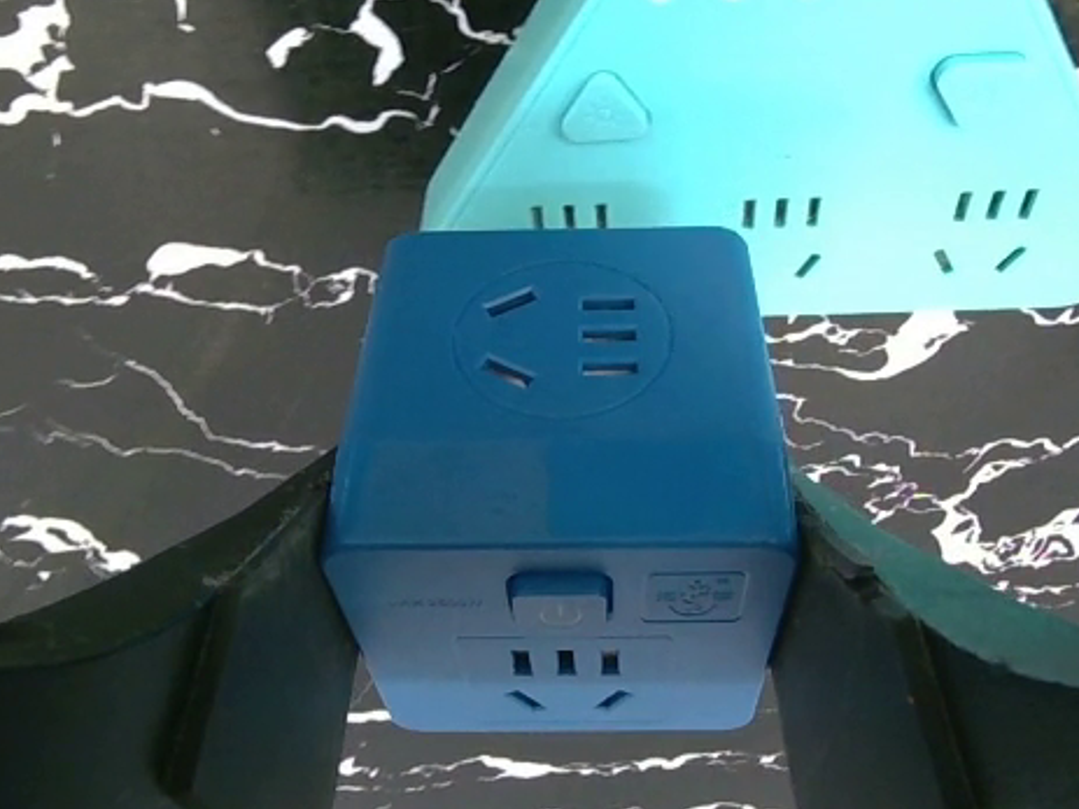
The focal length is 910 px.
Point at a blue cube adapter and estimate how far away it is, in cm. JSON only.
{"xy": [560, 423], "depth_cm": 12.0}
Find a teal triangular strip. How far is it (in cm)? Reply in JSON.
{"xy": [812, 26], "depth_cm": 15.0}
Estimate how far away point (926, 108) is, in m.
0.161
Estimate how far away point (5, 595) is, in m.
0.312
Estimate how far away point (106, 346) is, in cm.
24.8
